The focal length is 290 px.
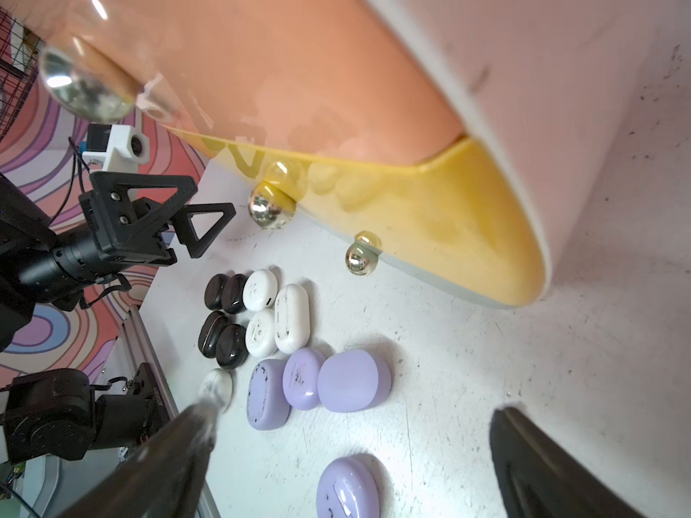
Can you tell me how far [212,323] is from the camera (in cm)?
37.9

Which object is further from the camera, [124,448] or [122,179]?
[124,448]

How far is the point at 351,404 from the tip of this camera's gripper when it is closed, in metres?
0.131

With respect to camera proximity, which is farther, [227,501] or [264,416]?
[227,501]

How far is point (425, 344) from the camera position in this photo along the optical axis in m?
0.217

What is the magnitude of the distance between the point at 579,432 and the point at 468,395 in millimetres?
58

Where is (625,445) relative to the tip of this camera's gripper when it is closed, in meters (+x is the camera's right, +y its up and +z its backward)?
(0.133, -0.035, -0.042)

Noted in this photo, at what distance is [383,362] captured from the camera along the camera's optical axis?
0.729 feet

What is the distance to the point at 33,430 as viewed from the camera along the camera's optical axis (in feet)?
1.095

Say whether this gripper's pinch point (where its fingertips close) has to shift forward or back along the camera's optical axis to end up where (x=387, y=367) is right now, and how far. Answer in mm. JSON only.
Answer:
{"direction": "forward", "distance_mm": 127}

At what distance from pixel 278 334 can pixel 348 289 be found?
0.082 metres

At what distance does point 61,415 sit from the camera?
35.2 centimetres

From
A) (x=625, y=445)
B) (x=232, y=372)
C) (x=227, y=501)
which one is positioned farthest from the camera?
(x=232, y=372)

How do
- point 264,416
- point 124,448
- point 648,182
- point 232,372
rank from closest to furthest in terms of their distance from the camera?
point 648,182 < point 264,416 < point 232,372 < point 124,448

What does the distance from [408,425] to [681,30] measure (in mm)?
298

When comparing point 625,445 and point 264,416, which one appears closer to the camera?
point 625,445

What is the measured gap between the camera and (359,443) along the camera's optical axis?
22.6cm

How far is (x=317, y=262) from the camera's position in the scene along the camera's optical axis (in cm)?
32.2

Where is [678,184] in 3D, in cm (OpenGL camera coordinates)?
(18.4, 3.9, -15.3)

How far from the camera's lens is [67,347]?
0.616 meters

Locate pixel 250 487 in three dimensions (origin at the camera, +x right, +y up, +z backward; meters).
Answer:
(-0.090, -0.205, -0.282)

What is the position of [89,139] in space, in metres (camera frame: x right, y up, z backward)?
(-0.269, 0.118, -0.316)

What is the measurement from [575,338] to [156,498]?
199mm

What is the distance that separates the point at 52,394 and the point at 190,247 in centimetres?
21.9

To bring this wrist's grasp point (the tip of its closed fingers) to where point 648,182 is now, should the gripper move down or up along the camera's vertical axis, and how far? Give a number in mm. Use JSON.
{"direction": "up", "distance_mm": 92}

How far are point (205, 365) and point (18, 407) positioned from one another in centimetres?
18.4

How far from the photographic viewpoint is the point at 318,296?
304 millimetres
